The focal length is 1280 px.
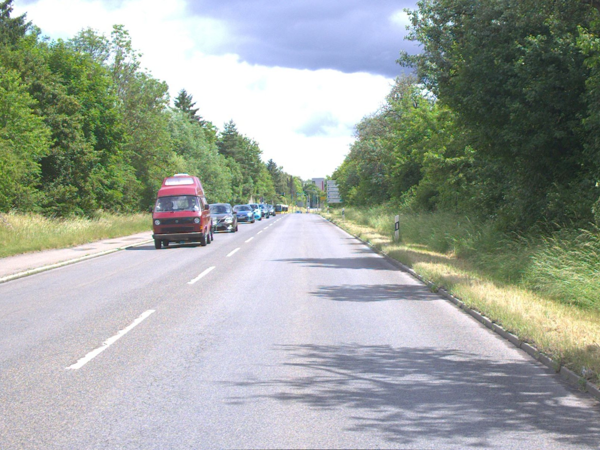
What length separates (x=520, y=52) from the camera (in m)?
29.7

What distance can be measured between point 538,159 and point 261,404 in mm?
23087

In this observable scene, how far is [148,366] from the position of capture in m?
11.8

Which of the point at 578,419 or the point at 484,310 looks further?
the point at 484,310

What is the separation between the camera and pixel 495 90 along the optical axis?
29.8 metres

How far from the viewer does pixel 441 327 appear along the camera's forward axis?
51.1 ft

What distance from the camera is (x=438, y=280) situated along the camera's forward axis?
23.5 metres

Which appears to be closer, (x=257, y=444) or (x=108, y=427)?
(x=257, y=444)

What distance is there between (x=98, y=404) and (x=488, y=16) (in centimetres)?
2383

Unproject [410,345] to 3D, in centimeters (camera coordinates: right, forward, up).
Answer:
(118, 1370, -128)

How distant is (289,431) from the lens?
8.51 m

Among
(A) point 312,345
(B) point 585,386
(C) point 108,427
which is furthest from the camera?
(A) point 312,345

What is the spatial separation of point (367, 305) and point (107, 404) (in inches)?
372

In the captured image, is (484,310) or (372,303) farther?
(372,303)

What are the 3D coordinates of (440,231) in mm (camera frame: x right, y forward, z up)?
(4900, 44700, -242)

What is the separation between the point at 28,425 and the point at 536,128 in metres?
22.3

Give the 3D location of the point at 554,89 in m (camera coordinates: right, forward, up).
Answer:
(5.58, 28.07, 2.95)

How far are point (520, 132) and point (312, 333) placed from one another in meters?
15.1

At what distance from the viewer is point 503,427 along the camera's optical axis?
873cm

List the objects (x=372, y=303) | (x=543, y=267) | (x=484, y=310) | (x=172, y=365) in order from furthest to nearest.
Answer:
(x=543, y=267), (x=372, y=303), (x=484, y=310), (x=172, y=365)

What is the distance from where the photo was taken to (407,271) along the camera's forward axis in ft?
91.3

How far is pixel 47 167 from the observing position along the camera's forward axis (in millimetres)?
58285

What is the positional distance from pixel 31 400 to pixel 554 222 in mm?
23212
